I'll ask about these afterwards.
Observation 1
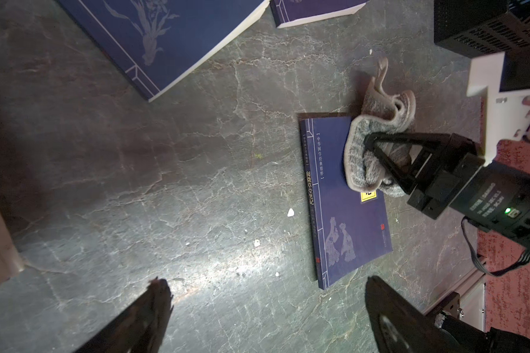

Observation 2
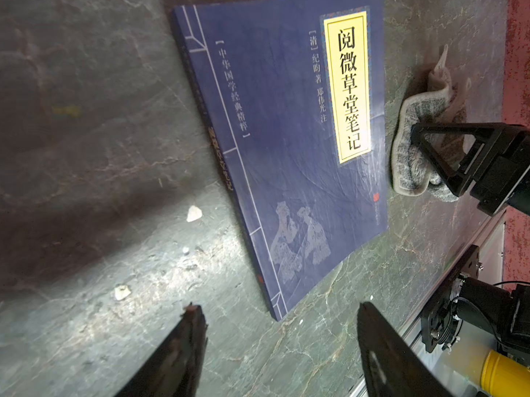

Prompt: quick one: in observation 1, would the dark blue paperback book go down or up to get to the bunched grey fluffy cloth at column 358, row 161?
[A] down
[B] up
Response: B

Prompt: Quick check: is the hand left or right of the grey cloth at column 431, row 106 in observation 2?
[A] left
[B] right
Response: A

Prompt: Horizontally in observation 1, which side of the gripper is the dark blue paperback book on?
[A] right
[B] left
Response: A

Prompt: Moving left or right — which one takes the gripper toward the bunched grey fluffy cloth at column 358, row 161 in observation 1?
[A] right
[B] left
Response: A

